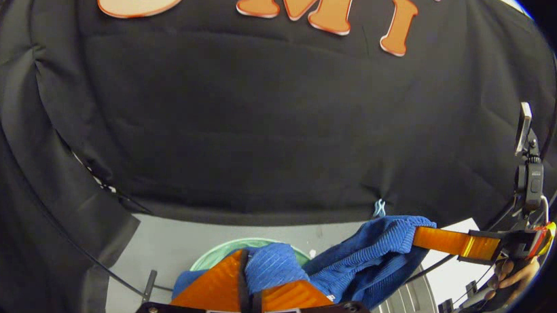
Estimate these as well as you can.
Question: For the log: distance between pixel <287, 11> and pixel <344, 309>? (in centimeters)
Answer: about 70.0 cm

Question: Distance of pixel <287, 11> from the lens? (in centimeters)
Answer: about 50.1 cm

Question: What's the range from the camera to pixel <123, 53>? (in centimeters)
Answer: about 44.9 cm

